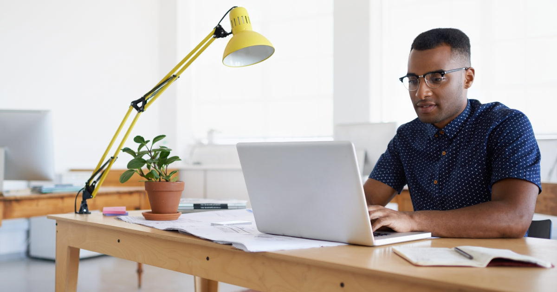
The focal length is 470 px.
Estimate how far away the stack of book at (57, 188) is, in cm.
258.6
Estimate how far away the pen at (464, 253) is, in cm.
82.1
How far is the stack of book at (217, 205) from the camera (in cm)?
168.8
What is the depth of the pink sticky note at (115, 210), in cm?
157.0
